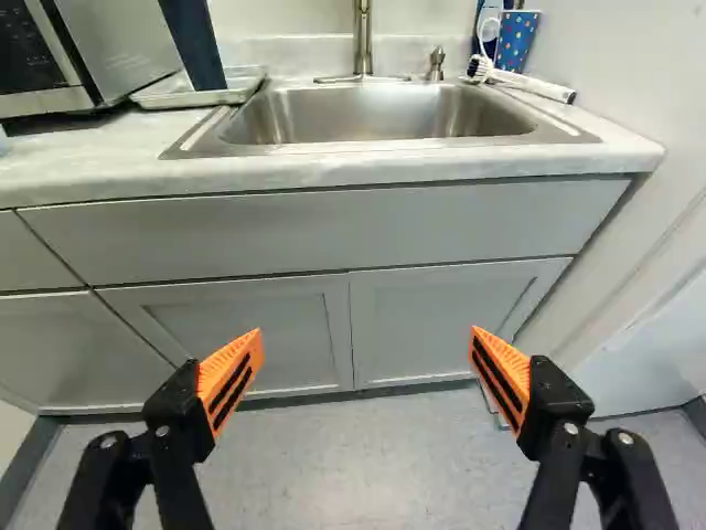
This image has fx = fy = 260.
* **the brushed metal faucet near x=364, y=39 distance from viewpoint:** 70.3 centimeters
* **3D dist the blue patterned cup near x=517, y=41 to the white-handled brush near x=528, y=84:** 14.6 centimeters
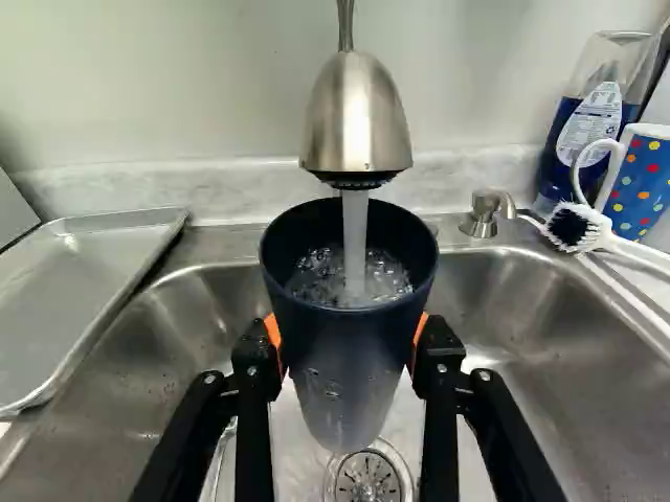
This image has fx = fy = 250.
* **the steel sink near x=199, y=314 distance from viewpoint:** 35.0 centimeters
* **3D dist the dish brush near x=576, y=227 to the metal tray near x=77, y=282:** 63.6 centimeters
